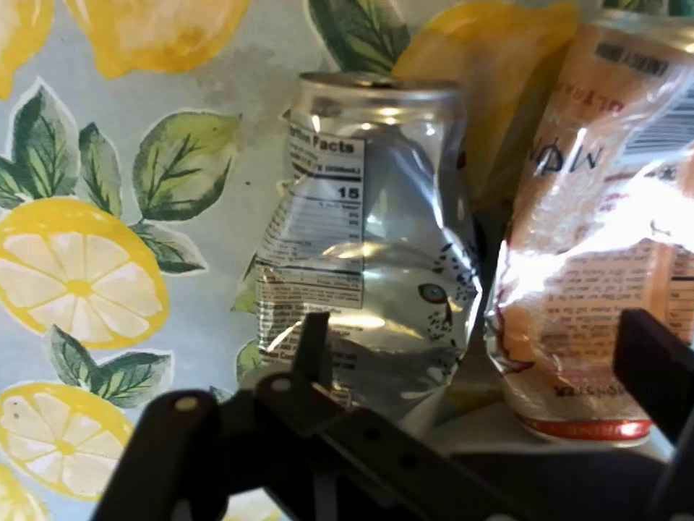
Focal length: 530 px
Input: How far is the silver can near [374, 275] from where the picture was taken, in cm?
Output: 19.0 cm
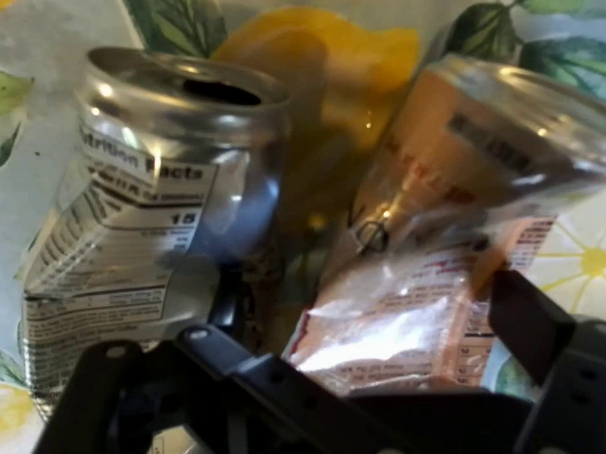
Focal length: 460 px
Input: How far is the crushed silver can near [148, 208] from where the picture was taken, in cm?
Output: 12.1 cm
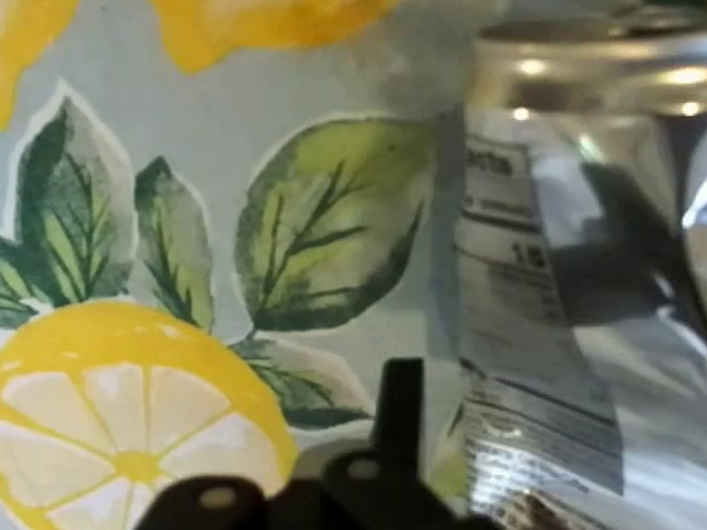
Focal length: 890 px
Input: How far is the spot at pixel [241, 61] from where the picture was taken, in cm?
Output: 18.1 cm
